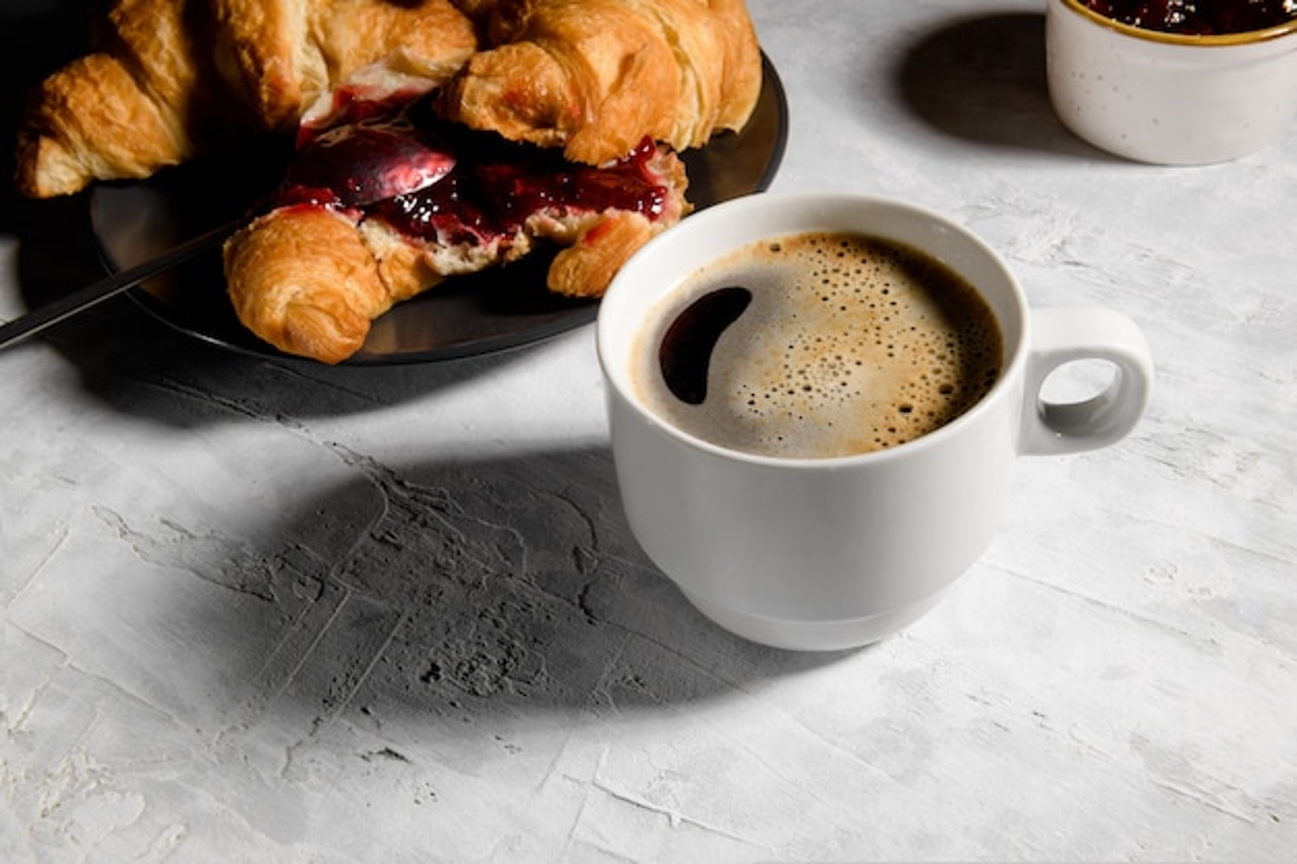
How wide does the white coffee cup measure? Tell me briefly. About 3.6 in, judging by the image.
What is the true length of the croissant at pixel (x=444, y=237), not its size in pixels? Tell me briefly. Approximately 4.6 in.
How long is the black plate at pixel (x=419, y=318)? Tell me briefly. I'd say 6.6 in.
How long would the coffee crema be if I held it up to a ruler? Tell me briefly. 3.0 in or so.
